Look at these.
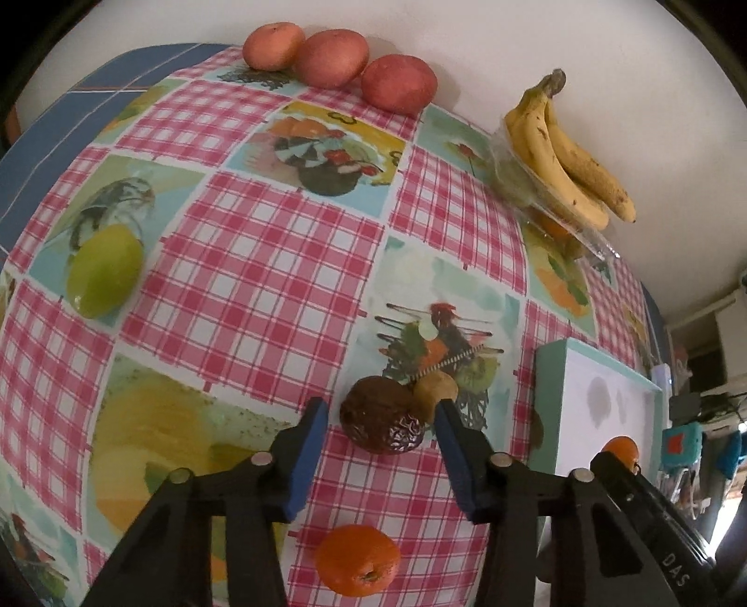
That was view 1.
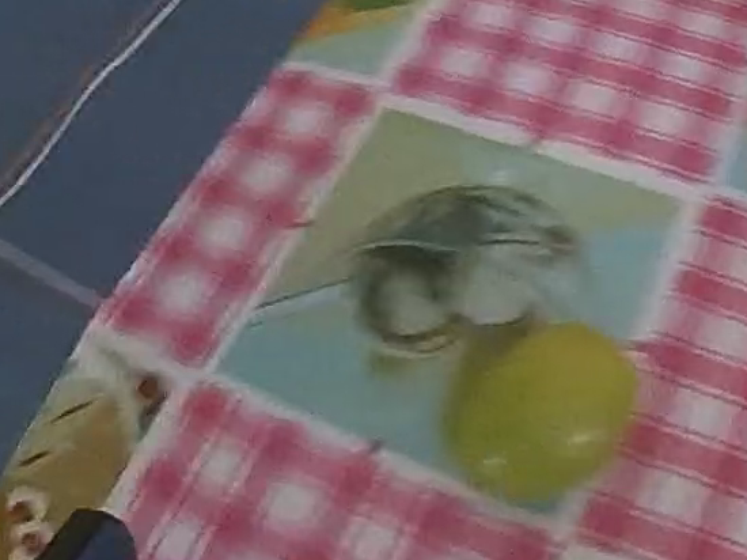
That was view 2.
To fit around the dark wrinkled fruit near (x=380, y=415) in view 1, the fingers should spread 0.032 m.
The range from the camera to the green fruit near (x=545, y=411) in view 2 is 0.198 m.
